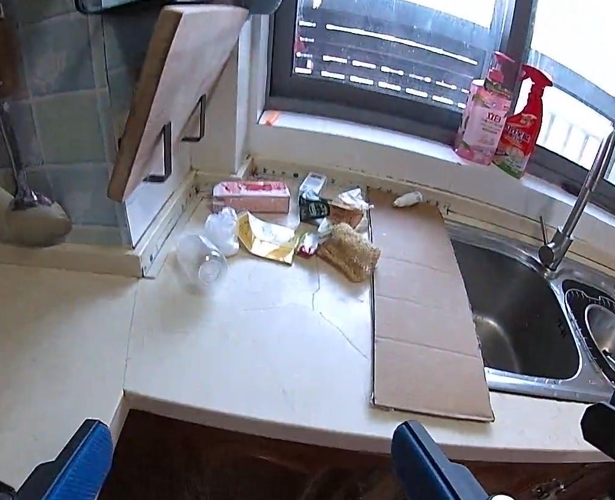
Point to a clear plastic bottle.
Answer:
[202, 265]

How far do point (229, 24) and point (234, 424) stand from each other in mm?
506

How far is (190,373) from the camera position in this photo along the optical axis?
390mm

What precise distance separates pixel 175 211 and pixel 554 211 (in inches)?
33.48

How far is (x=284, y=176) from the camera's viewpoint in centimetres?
79.4

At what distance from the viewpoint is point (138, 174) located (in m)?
0.40

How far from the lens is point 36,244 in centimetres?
46.2

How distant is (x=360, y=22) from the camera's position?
751 mm

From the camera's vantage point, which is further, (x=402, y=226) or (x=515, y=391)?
(x=402, y=226)

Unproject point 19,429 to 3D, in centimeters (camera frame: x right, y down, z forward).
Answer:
(-30.8, 18.3, 28.4)

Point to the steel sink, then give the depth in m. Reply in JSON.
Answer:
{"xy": [516, 306], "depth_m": 0.776}

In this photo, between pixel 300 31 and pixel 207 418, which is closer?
pixel 207 418

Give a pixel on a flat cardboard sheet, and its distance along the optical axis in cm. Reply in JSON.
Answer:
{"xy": [424, 312], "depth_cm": 52.1}

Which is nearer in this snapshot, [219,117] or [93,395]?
[93,395]

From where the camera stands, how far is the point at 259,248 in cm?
58.6

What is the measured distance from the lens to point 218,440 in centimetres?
42.3

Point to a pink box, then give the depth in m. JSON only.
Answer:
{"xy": [251, 196], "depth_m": 0.651}

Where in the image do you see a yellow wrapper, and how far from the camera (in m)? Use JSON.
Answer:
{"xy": [266, 237], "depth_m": 0.611}

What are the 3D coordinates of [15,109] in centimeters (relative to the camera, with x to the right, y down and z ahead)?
(-34.4, -19.8, 34.3)

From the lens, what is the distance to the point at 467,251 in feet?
2.49

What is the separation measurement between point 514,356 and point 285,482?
0.59 m

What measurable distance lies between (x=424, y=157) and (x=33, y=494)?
81.2 cm
